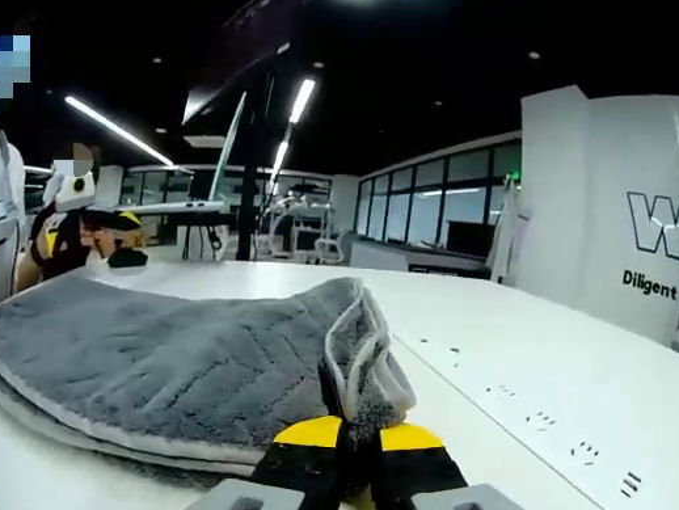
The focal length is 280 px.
[request] Give me the range from the camera to the white worktop at (x=534, y=384). No need to be exact. Use a full sentence.
[reply] Relative to the camera, the white worktop at (x=534, y=384) sits at a depth of 7 in.
[request] distance from camera to point (x=504, y=210)? No need to be exact. Use a full sentence.
[reply] In camera coordinates, point (x=504, y=210) has a depth of 85 in.
[request] depth from camera for point (x=463, y=388)
No need to be exact. Use a full sentence.
[reply] Point (x=463, y=388) is at a depth of 7 in.
